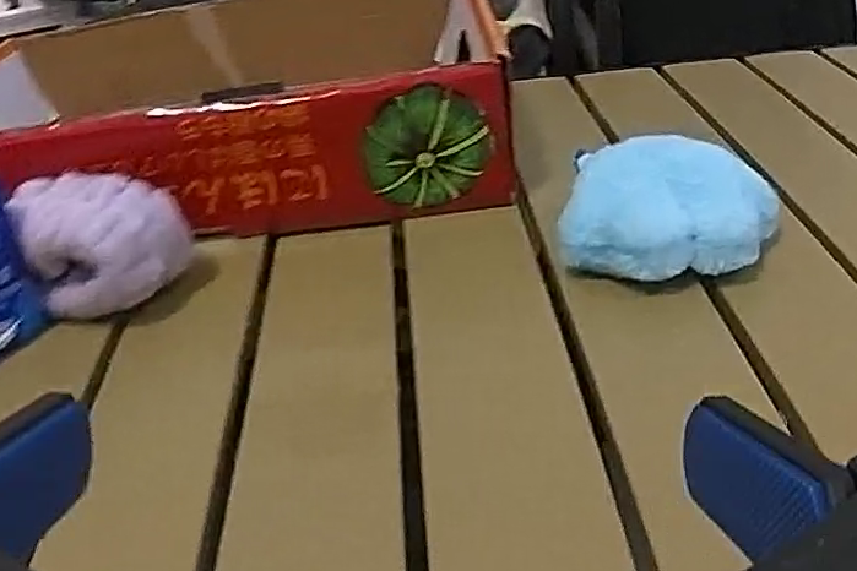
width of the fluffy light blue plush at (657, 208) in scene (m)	0.083
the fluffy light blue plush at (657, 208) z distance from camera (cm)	33.7
